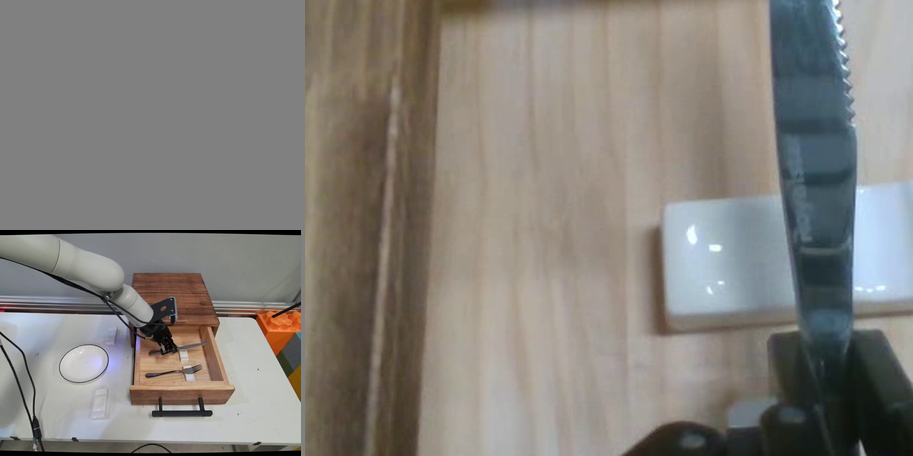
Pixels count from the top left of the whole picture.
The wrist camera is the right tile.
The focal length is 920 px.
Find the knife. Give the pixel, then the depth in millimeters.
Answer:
(813, 138), 163 millimeters

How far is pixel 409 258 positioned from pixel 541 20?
136 millimetres

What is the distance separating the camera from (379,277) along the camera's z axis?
5.98 inches

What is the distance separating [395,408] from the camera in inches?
5.90

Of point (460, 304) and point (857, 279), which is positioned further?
point (460, 304)

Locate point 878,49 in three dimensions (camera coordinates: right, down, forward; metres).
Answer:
(0.076, -0.051, 0.257)

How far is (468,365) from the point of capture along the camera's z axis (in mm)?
253

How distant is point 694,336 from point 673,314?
0.016 m

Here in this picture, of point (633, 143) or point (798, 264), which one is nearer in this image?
point (798, 264)

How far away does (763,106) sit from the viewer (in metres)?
0.257

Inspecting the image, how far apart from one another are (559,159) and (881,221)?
0.302 ft

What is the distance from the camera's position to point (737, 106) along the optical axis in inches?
10.17

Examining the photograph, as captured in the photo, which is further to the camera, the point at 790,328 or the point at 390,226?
the point at 790,328

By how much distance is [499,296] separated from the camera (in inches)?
10.09

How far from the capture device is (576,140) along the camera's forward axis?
264mm

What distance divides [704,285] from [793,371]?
0.067 metres

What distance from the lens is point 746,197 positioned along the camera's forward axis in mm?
251

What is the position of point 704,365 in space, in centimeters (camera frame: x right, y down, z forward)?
(2.5, 3.6, 24.1)
